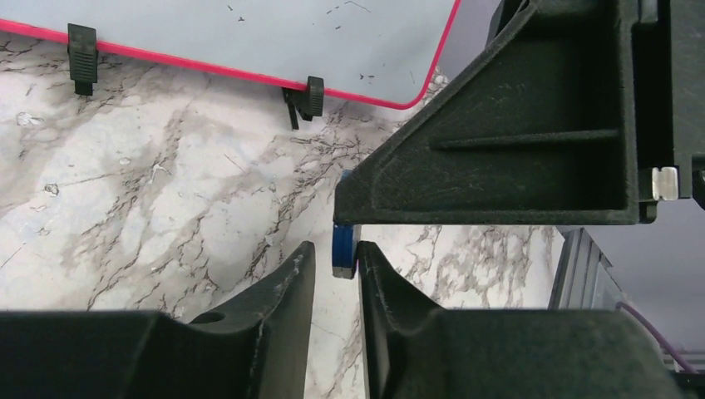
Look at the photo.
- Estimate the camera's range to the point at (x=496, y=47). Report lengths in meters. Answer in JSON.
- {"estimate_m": 0.103}
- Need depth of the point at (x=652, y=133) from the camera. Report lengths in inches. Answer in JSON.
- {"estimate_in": 4.0}
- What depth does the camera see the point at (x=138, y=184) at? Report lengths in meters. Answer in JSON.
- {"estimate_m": 0.232}
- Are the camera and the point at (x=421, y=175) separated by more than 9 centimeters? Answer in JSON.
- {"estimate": true}
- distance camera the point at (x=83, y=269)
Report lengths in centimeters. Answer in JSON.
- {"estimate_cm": 20.1}
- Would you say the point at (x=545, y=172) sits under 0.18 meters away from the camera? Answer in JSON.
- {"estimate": true}
